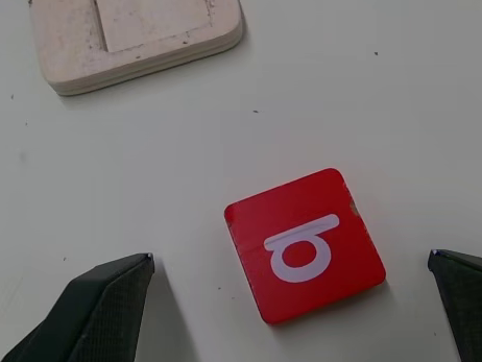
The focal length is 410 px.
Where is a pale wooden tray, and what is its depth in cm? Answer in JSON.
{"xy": [106, 31], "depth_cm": 12.6}
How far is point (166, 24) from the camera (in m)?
0.12
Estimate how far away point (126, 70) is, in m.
0.12
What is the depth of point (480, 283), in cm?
8.1
